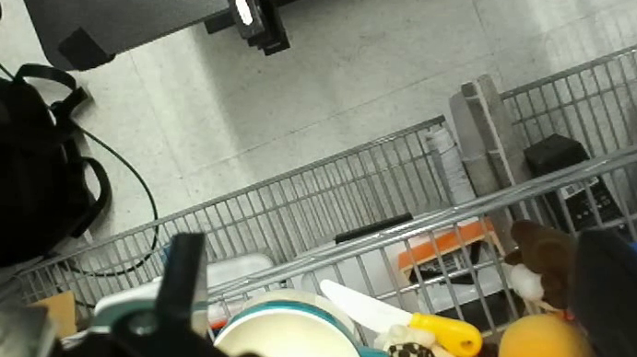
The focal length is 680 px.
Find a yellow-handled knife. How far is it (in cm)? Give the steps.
Location: (459, 336)
Edge pixels: (329, 298), (481, 346)
Apparent size = √((481 − 329)² + (346 − 298)²) = 159 px
True size ≈ 12.2 cm
Depth = focal length × true size / apparent size = 680 × 12.2 / 159 = 52.2 cm
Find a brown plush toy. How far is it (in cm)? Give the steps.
Location: (541, 262)
Edge pixels: (531, 303), (547, 228)
Apparent size = √((547 − 531)² + (303 − 228)²) = 77 px
True size ≈ 5.6 cm
Depth = focal length × true size / apparent size = 680 × 5.6 / 77 = 49.5 cm
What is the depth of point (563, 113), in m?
1.079
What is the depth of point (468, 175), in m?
1.053
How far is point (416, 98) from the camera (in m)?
1.205
